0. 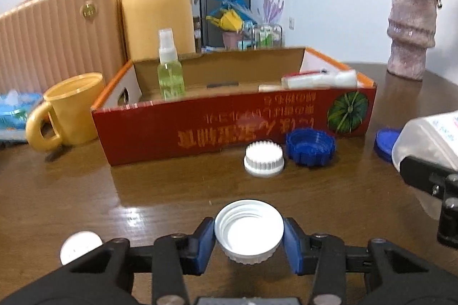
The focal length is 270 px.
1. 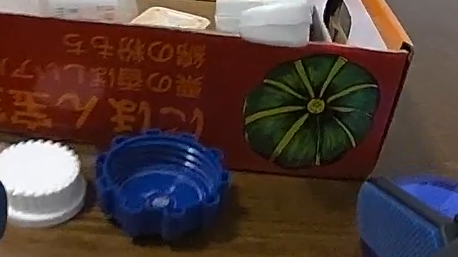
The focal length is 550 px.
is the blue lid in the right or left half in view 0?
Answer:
right
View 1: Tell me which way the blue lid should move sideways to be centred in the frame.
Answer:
right
